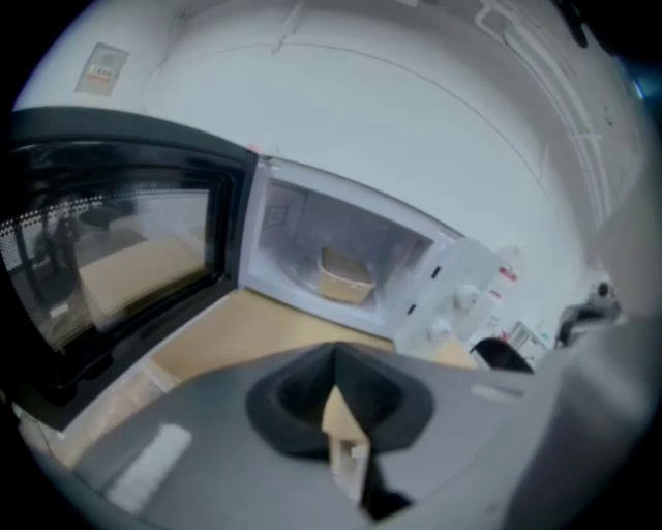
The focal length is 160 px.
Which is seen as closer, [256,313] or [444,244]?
[444,244]

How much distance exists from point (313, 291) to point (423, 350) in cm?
23.9

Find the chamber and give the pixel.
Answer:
[344,276]

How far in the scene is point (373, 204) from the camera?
0.676 ft

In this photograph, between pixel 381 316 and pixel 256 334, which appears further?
pixel 381 316

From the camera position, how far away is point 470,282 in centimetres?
19.5

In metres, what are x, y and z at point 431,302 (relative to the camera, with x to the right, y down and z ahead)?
(0.167, 0.065, 0.234)

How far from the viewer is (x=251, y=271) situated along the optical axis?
27.2 cm

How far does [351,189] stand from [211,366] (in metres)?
0.296

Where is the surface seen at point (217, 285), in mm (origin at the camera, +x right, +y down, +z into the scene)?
(-182, 34, 213)

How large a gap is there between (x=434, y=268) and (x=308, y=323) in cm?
24.0

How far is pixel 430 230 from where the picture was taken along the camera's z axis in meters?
0.209

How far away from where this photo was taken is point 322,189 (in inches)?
8.16

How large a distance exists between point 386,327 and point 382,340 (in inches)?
1.60

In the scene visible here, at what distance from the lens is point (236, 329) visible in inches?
8.14

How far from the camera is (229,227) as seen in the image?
0.646ft

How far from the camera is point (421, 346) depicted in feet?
0.810

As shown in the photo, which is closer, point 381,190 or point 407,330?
point 381,190
